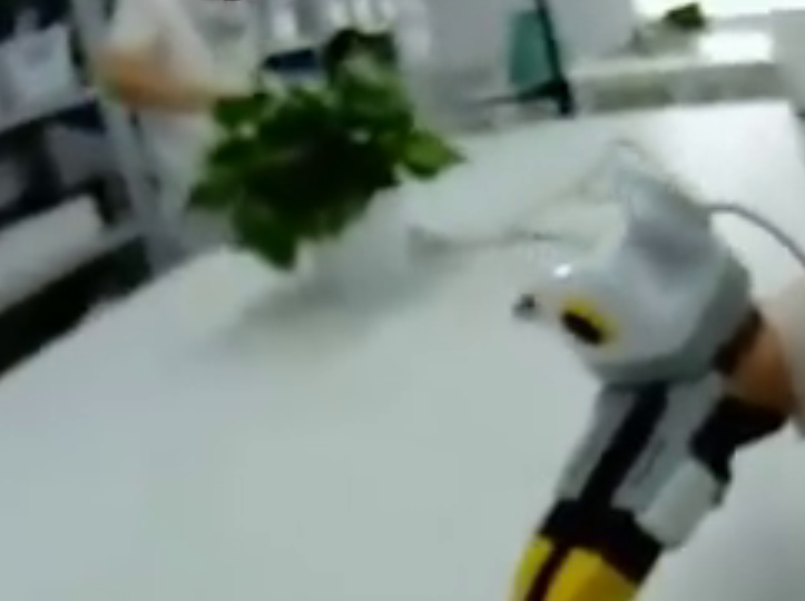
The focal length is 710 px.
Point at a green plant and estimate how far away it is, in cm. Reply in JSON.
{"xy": [305, 151], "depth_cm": 83.6}
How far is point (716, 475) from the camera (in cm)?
26.7
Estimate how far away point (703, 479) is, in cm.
26.0
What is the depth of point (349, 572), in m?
0.455
